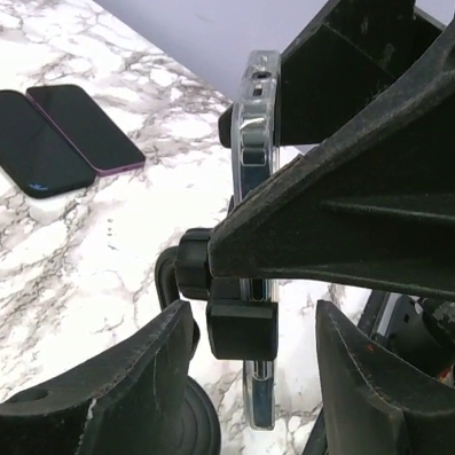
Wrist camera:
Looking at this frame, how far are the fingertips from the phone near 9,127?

~42.9 centimeters

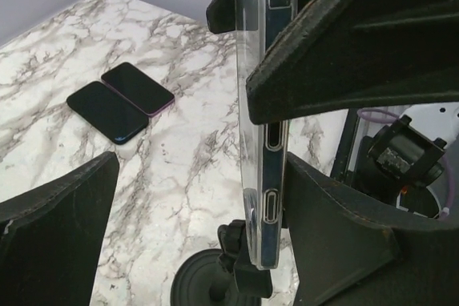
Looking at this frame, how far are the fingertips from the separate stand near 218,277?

~30.3 centimeters

